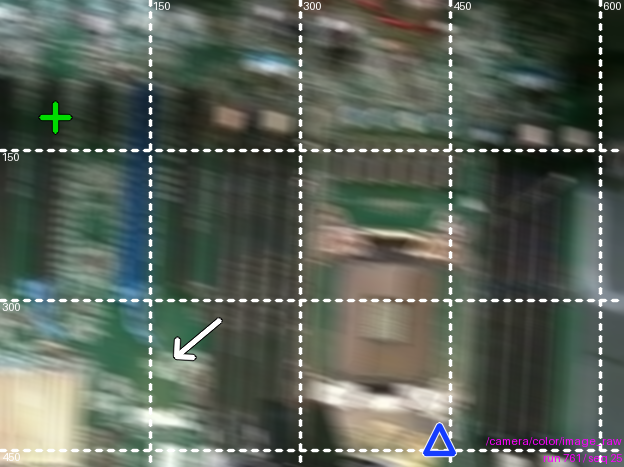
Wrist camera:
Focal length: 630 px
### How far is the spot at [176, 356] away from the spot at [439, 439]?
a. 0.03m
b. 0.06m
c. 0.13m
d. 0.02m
c

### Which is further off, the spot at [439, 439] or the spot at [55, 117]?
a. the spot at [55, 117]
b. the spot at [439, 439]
b

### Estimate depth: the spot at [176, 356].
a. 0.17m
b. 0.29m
b

